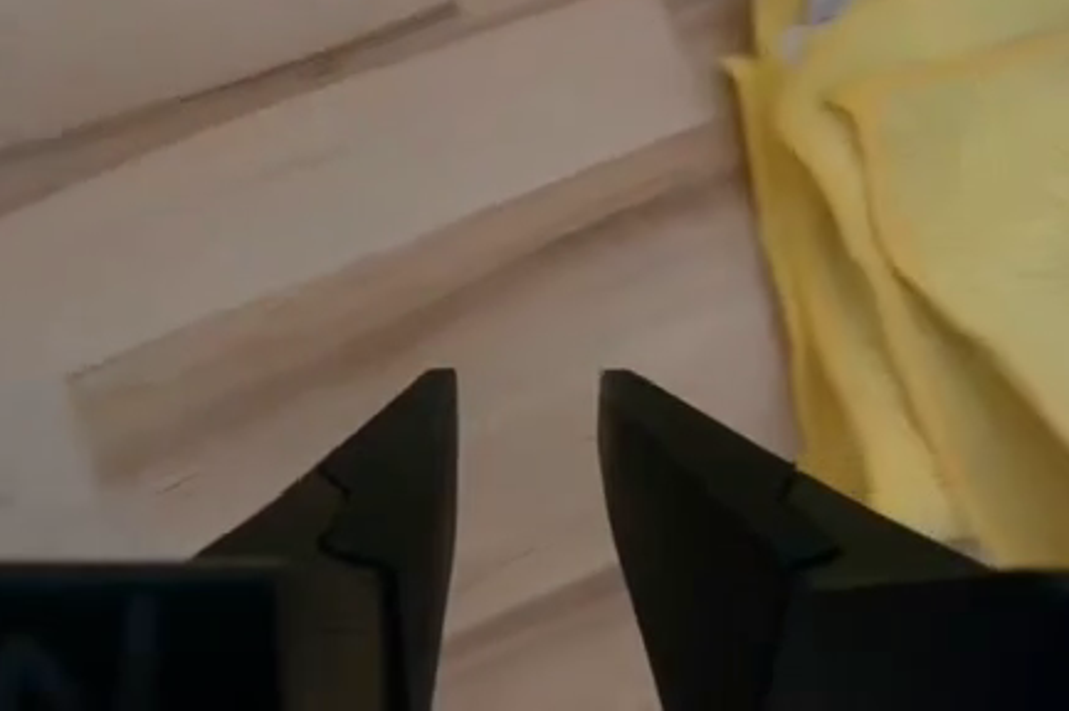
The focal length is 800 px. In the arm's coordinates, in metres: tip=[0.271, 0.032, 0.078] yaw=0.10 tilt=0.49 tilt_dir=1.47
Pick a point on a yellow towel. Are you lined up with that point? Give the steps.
Yellow towel: at (1057, 144)
Going straight down, the gripper lands at: (468, 399)
Gap right in the image ≈ 0.160 m
Gap up in the image ≈ 0.067 m
Image right, in the arm's axes = (cos(yaw), sin(yaw)) = (cos(0.10), sin(0.10)) = (0.995, 0.100)
Image up, in the arm's axes = (-sin(yaw), cos(yaw)) = (-0.100, 0.995)
Move = gap right × image right + gap up × image up = 0.160 × (0.995, 0.100) + 0.067 × (-0.100, 0.995) = (0.152, 0.083) m
New position = tip + move = (0.271, 0.032) + (0.152, 0.083) = (0.423, 0.115) m
Length of the move = √(0.152² + 0.083²) = 0.173 m
Lined up (within 0.02 m)? 0.173 ≥ 0.02, so no
